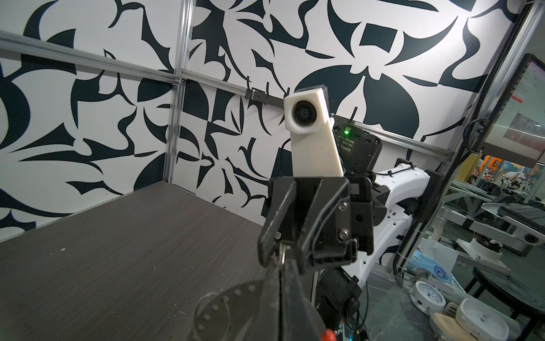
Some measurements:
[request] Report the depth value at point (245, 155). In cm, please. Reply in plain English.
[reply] It's about 79.4 centimetres away.
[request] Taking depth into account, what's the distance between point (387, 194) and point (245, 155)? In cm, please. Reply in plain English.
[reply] roughly 58.6 centimetres
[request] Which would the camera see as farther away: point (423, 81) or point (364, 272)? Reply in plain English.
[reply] point (423, 81)
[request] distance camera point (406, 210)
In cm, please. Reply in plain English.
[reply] I'd estimate 44.2 centimetres.
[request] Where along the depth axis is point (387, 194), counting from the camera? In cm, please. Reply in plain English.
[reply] Somewhere near 30.4 centimetres.
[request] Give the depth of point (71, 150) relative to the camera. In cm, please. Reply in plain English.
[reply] It's roughly 53.2 centimetres from the lens.
